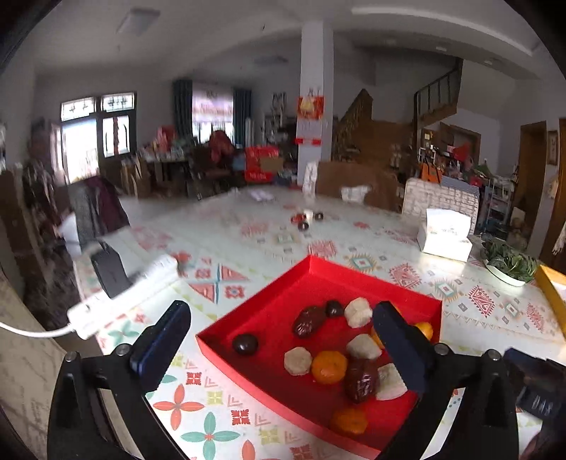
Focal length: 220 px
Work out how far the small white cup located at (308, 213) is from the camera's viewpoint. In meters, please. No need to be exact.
0.62 meters
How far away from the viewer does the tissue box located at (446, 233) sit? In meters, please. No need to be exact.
0.41 meters
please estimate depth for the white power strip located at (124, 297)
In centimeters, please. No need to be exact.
25 centimeters
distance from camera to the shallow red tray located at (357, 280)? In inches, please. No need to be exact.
13 inches
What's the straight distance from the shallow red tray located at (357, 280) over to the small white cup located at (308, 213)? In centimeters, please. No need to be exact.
33 centimeters
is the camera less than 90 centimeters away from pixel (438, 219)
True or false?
true
